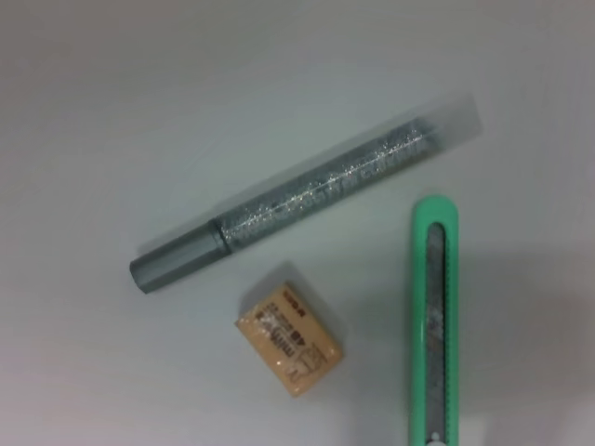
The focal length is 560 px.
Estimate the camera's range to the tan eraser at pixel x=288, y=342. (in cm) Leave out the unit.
18.4
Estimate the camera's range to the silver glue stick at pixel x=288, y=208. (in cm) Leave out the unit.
19.0
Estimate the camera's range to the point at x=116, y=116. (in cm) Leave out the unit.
20.4
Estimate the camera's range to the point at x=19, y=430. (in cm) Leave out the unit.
19.1
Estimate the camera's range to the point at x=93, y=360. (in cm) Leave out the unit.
19.4
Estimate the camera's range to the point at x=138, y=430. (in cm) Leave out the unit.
19.1
